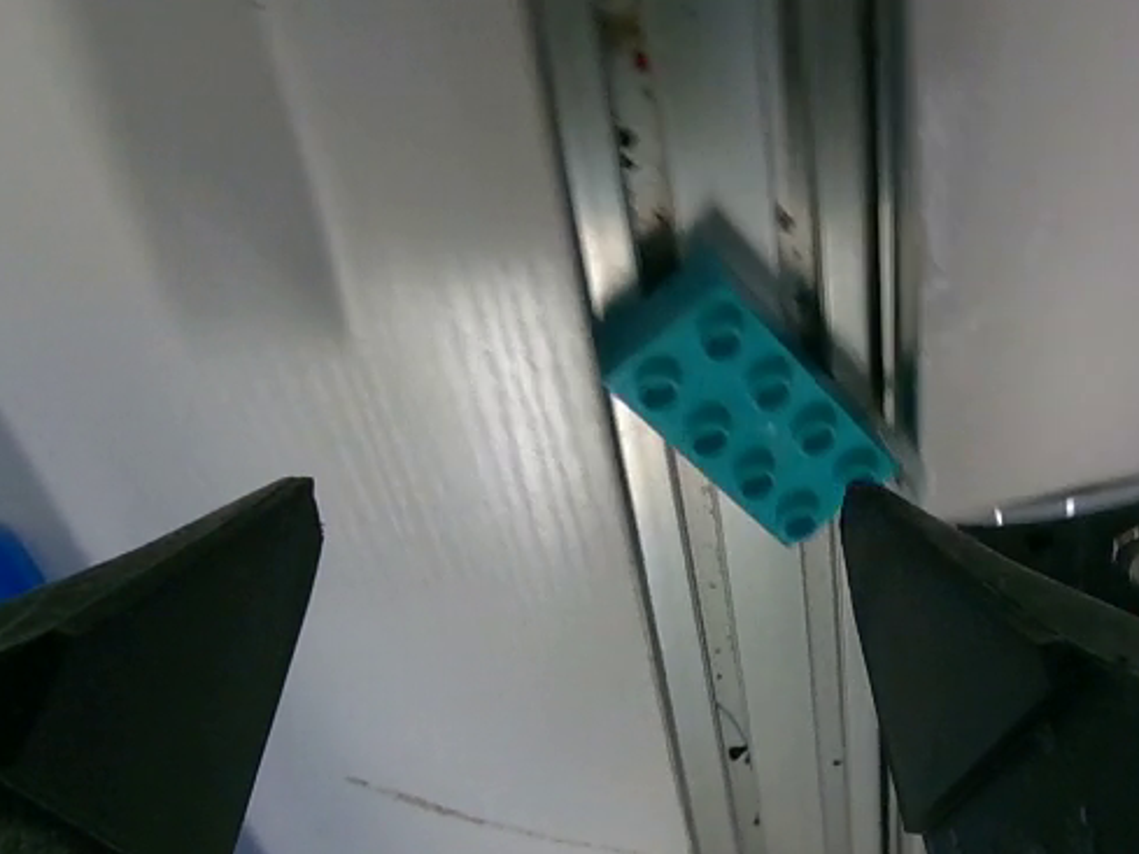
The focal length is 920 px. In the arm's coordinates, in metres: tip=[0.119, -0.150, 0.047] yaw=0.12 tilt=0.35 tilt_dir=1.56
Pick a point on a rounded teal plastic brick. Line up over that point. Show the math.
Rounded teal plastic brick: pixel (692, 352)
Spot straight below the gripper: (575, 382)
Gap right in the image ≈ 0.023 m
Gap up in the image ≈ 0.007 m
Image right, in the arm's axes = (cos(yaw), sin(yaw)) = (cos(0.12), sin(0.12)) = (0.993, 0.120)
Image up, in the arm's axes = (-sin(yaw), cos(yaw)) = (-0.120, 0.993)
Move = gap right × image right + gap up × image up = 0.023 × (0.993, 0.120) + 0.007 × (-0.120, 0.993) = (0.022, 0.010) m
New position = tip + move = (0.119, -0.150) + (0.022, 0.010) = (0.141, -0.140) m
Length of the move = √(0.022² + 0.010²) = 0.024 m
Lined up before moving (within 0.02 m)? 0.024 ≥ 0.02, so no
